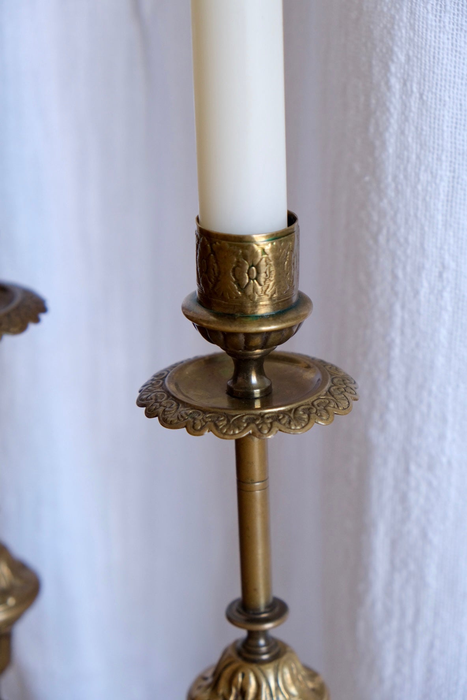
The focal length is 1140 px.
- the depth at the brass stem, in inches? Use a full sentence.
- In this image, the depth of the brass stem is roughly 13.1 inches.
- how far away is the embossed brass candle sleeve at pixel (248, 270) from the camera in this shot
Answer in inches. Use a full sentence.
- The embossed brass candle sleeve at pixel (248, 270) lies at roughly 11.4 inches from the camera.
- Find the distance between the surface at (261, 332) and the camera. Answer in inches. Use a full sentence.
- The surface at (261, 332) is at a depth of 11.5 inches.
